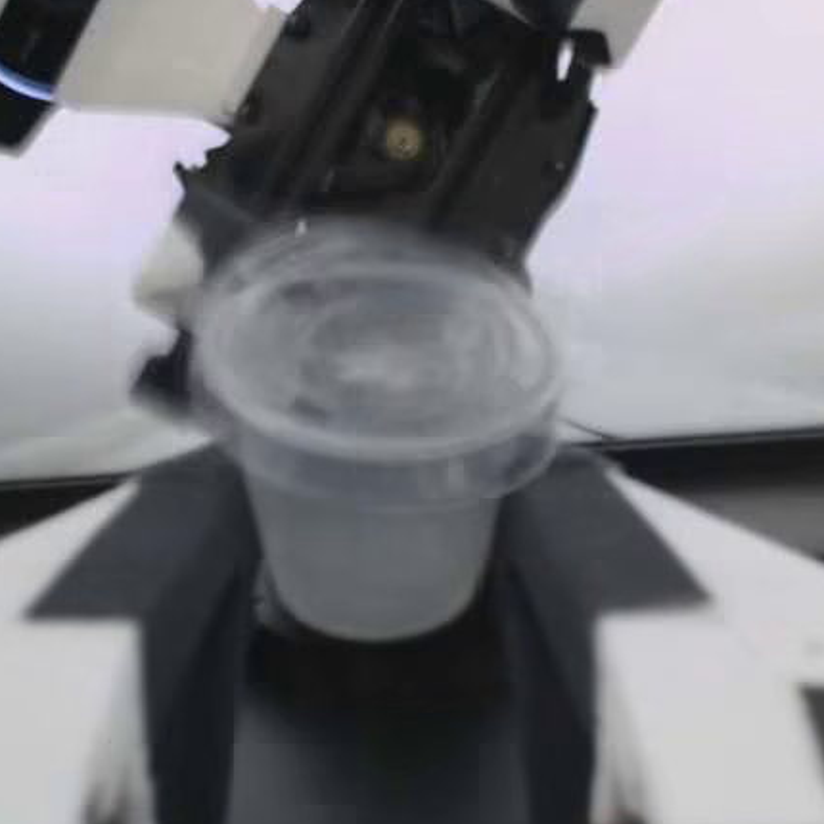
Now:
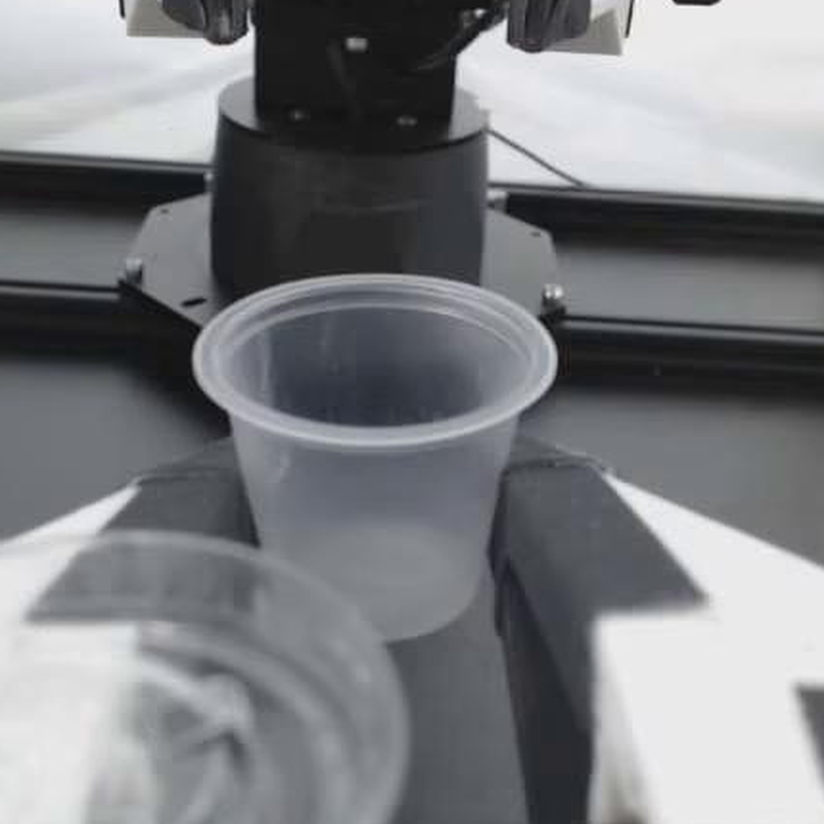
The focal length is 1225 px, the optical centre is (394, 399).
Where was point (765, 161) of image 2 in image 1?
[789, 392]
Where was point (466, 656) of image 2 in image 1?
out of view
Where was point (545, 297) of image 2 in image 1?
hidden
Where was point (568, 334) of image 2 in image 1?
hidden
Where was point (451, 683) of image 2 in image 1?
out of view
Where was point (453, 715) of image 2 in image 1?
out of view
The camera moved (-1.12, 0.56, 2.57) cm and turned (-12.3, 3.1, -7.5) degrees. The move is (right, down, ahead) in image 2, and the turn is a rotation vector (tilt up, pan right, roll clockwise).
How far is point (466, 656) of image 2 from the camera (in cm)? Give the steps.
Match in image 1: out of view, so can't triangulate
Estimated depth ≈ 37.2 cm
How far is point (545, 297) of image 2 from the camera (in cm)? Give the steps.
Match in image 1: hidden, so can't triangulate
Estimated depth ≈ 55.8 cm
